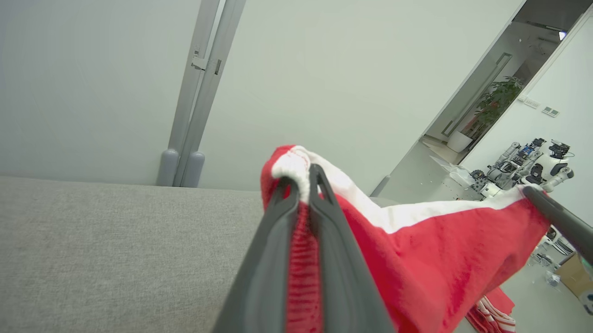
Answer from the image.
**Which is farther away in this picture, the spot at column 420, row 157 or the spot at column 256, row 200? Use a full sentence.**
Between the spot at column 420, row 157 and the spot at column 256, row 200, the object deeper in the scene is the spot at column 420, row 157.

**The spot at column 420, row 157 is how far from the spot at column 107, row 166? Use a full sentence.**
The distance of the spot at column 107, row 166 from the spot at column 420, row 157 is about 360.2 centimeters.

**i need the depth for the spot at column 511, row 95
Use a full sentence.**
From the lens, the spot at column 511, row 95 is about 359.8 centimeters away.

**Is the spot at column 372, row 169 or the spot at column 478, row 319 the nearer one? Use a full sentence.**
Out of the spot at column 372, row 169 and the spot at column 478, row 319, closest to the camera is the spot at column 478, row 319.

**Has the spot at column 107, row 166 got more than 32 centimeters of space between it and the camera? Yes or no?**
yes

**Distance from the spot at column 478, row 319 to the spot at column 516, row 137? Use a full sentence.**
The vector from the spot at column 516, row 137 to the spot at column 478, row 319 has a length of 394.4 centimeters.

**What's the range from the camera to the spot at column 516, row 137? Use a full sentence.**
The distance between the lens and the spot at column 516, row 137 is 307.6 centimeters.

